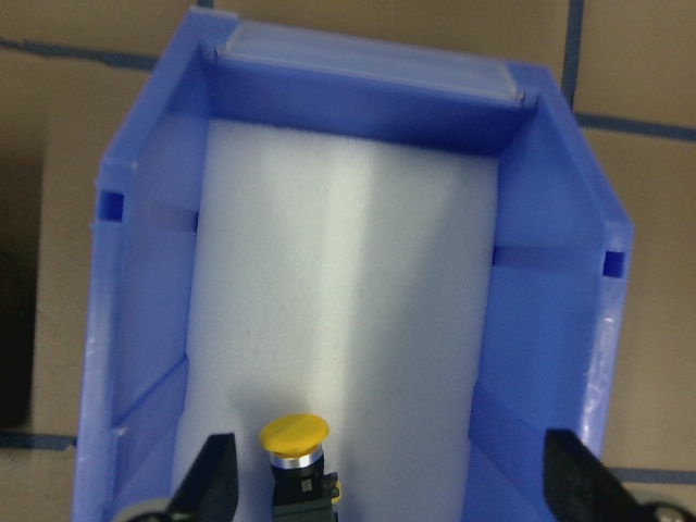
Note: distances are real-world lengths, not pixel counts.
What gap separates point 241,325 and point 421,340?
106 mm

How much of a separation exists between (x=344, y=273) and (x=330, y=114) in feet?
0.30

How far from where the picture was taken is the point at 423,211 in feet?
0.99

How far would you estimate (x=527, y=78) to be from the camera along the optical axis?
0.887ft

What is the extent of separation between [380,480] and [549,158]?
0.676 feet

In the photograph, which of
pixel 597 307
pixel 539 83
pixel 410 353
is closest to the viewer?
pixel 597 307

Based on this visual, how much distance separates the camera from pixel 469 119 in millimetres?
274

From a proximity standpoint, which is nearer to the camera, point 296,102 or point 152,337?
point 152,337

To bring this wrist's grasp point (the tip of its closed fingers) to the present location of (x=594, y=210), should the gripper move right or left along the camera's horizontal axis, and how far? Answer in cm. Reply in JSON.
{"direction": "right", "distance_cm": 8.8}

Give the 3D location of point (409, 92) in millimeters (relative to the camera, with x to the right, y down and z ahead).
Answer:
(30, -87, 260)

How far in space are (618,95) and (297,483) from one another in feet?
1.05

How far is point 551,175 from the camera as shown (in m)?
0.24

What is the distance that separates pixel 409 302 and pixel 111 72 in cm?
23.2

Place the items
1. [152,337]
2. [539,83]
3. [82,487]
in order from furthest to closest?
[539,83] → [152,337] → [82,487]

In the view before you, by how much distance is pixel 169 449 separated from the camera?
275 mm

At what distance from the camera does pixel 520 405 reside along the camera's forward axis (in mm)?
255

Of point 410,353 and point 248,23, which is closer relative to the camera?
point 248,23

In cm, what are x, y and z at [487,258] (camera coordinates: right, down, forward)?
(8.2, -0.2, 30.4)

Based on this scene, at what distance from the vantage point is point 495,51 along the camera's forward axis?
333mm

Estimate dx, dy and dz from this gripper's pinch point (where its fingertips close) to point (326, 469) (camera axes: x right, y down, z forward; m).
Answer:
(-0.026, 0.066, 0.140)

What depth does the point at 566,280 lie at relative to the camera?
225 millimetres

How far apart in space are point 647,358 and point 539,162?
187mm

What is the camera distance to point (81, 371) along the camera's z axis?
12.51 inches

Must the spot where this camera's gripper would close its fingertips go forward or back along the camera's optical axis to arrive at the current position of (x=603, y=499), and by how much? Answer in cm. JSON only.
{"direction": "back", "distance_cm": 4.9}

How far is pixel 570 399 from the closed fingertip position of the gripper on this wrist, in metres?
0.10

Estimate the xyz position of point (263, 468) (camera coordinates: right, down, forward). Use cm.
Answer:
(-5.1, 12.2, 29.7)
